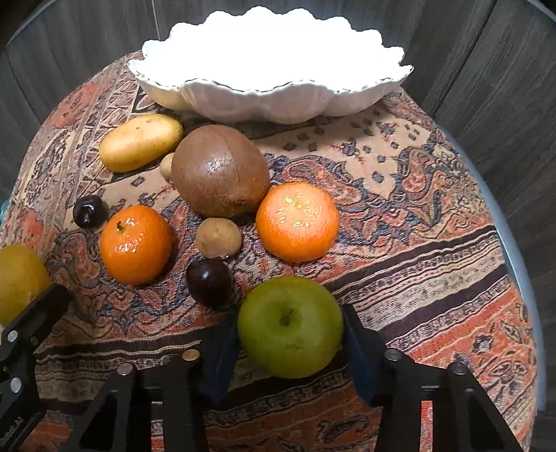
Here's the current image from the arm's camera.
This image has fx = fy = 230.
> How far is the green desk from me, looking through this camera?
This photo doesn't show any green desk.
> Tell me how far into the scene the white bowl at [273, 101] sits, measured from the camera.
132 millimeters
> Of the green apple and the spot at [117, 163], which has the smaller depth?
the green apple
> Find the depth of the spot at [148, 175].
170 millimeters
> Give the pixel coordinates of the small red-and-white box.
I don't see the small red-and-white box anywhere in the frame.
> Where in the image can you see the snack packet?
This photo doesn't show any snack packet.
